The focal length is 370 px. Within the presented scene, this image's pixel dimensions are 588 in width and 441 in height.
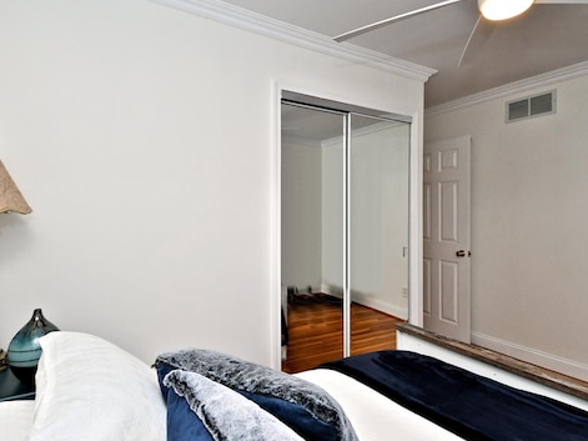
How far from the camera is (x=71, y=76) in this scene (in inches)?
75.0

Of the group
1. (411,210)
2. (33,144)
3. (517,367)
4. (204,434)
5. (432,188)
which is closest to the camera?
(204,434)

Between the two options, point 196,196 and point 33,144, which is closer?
point 33,144

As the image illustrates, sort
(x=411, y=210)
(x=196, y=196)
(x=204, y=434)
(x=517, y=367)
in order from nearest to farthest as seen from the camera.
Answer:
(x=204, y=434), (x=517, y=367), (x=196, y=196), (x=411, y=210)

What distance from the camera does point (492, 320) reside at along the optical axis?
371cm

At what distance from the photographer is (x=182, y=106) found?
2195 mm

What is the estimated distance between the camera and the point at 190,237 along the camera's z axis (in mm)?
2233

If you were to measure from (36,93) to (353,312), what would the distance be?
2.56 m

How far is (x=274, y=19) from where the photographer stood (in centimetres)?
238

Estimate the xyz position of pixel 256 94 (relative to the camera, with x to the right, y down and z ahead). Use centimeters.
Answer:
(-24, -84, 244)

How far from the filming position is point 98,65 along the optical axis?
1965 mm

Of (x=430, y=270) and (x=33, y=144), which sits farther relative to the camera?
(x=430, y=270)

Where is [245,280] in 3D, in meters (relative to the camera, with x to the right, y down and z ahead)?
(-0.31, 0.39, 2.43)

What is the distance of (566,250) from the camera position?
3131 millimetres

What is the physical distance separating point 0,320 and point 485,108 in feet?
13.9

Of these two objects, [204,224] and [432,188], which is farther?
[432,188]

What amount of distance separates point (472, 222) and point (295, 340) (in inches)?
92.0

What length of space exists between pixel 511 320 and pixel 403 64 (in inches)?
104

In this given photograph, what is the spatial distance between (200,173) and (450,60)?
2.24m

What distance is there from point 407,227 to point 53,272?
2607mm

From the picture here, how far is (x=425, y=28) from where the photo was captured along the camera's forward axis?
2.43 m

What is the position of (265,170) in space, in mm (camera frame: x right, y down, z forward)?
(-190, -339, 2490)

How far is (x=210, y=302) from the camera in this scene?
230 cm
